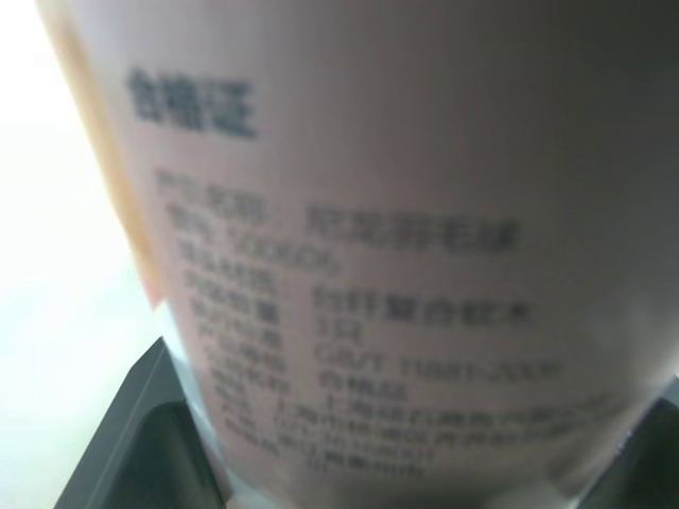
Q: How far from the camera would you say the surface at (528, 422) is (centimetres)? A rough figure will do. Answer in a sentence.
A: The surface at (528, 422) appears at a camera distance of 6 centimetres.
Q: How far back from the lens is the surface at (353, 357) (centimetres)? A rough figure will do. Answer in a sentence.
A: The camera sees the surface at (353, 357) at a depth of 5 centimetres.
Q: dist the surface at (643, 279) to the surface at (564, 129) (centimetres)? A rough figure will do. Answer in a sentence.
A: The segment joining the surface at (643, 279) and the surface at (564, 129) has a length of 2 centimetres.
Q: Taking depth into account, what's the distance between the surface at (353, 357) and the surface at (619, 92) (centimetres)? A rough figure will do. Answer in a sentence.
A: The surface at (353, 357) and the surface at (619, 92) sit about 4 centimetres from each other.
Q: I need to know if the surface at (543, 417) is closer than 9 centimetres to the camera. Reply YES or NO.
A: YES.
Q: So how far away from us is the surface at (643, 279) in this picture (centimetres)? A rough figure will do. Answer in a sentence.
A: The photo places the surface at (643, 279) at a depth of 5 centimetres.
